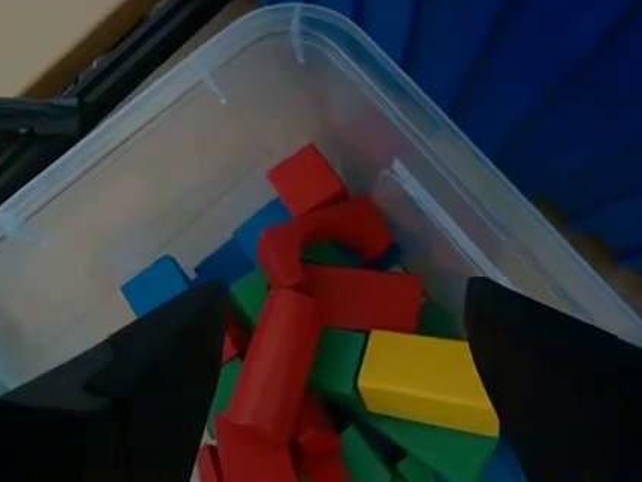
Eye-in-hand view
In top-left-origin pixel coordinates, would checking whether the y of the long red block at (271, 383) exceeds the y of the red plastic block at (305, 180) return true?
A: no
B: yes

B

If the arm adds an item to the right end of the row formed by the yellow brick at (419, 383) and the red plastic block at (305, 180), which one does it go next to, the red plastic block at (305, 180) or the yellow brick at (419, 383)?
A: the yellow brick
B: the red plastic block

A

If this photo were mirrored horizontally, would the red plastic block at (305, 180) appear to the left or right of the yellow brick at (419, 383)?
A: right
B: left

A

